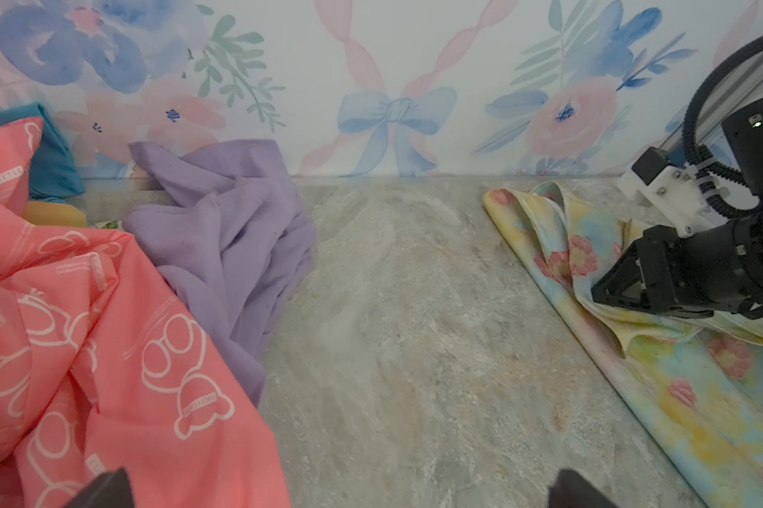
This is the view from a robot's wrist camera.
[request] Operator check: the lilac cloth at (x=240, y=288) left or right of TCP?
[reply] Left
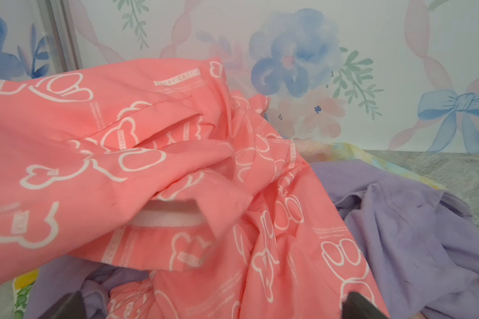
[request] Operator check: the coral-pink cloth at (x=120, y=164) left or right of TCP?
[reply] Left
